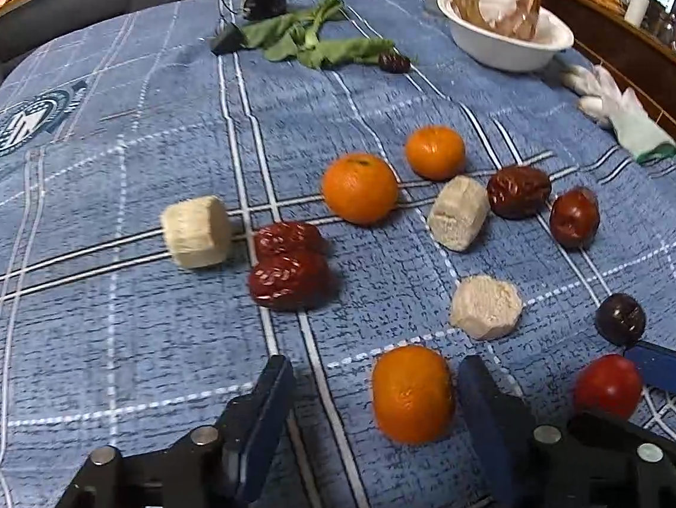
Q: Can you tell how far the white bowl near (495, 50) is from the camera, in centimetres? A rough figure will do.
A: 29 cm.
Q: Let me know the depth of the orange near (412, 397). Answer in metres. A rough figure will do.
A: 0.10 m.
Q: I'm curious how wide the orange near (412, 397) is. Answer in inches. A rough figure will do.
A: 1 in.
